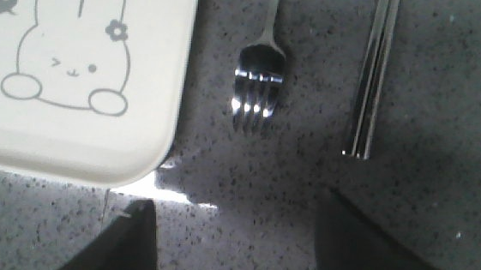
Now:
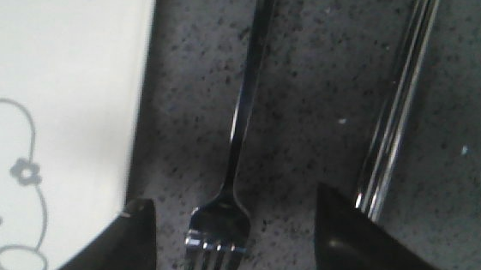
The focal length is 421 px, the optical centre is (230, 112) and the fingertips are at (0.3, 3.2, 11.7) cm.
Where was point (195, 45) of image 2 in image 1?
out of view
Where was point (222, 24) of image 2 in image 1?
out of view
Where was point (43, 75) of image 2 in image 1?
out of view
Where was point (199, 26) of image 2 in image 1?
out of view
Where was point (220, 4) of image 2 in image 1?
out of view
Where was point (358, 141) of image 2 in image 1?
[366, 10]
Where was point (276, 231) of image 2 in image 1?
[305, 85]
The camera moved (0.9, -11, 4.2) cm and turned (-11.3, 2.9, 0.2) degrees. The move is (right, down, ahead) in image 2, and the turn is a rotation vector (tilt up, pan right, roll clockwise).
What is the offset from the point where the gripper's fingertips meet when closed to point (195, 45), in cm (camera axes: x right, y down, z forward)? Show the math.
Same point in image 1: out of view, so can't triangulate
Depth by eye ≈ 16.3 cm
Right of the camera = (x − centre x) × depth ÷ focal length = (195 − 230) × 16.3 ÷ 421 = -1.4 cm
Down from the camera = (y − centre y) × depth ÷ focal length = (45 − 112) × 16.3 ÷ 421 = -2.6 cm
Offset = (right, down, depth) − fingertips = (-1.4, -2.6, 16.3) − (0.3, 3.2, 11.7) = (-1.7, -5.8, 4.6) cm
If I closed now, would that point be between the fingertips? no
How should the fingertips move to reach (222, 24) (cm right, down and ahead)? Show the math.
Same point in image 1: out of view, so can't triangulate
Depth by eye ≈ 16.3 cm
Right of the camera = (x − centre x) × depth ÷ focal length = (222 − 230) × 16.3 ÷ 421 = -0.3 cm
Down from the camera = (y − centre y) × depth ÷ focal length = (24 − 112) × 16.3 ÷ 421 = -3.4 cm
Offset = (right, down, depth) − fingertips = (-0.3, -3.4, 16.3) − (0.3, 3.2, 11.7) = (-0.6, -6.6, 4.6) cm
If I closed now, would that point be between the fingertips? no
